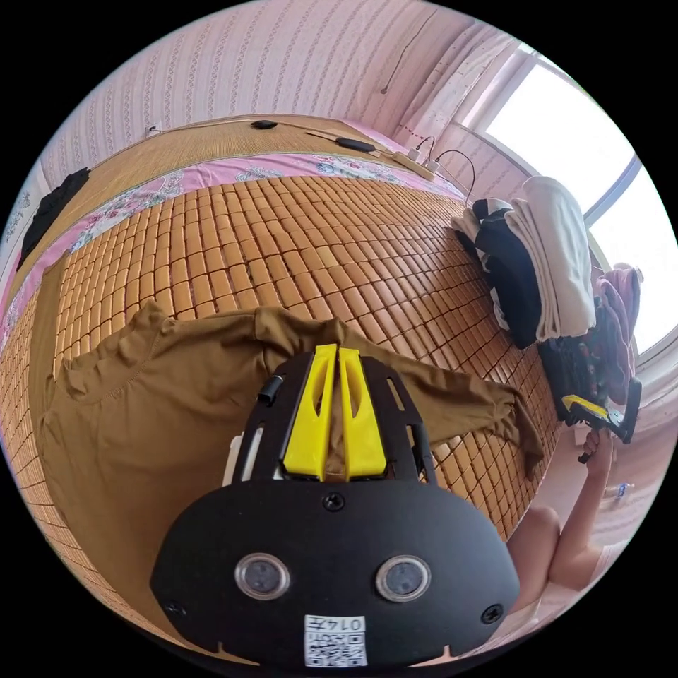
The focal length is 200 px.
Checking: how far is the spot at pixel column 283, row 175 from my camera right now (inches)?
The camera is 13.4 inches from the spot at pixel column 283, row 175.
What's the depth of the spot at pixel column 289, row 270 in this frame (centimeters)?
I'd estimate 25.1 centimeters.
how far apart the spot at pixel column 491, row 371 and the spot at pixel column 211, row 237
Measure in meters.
Somewhere around 0.515 meters.
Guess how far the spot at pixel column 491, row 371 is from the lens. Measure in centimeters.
It's about 29.8 centimeters away.
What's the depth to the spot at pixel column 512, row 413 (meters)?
Close to 0.281 meters.
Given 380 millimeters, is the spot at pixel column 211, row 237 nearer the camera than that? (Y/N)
Y.
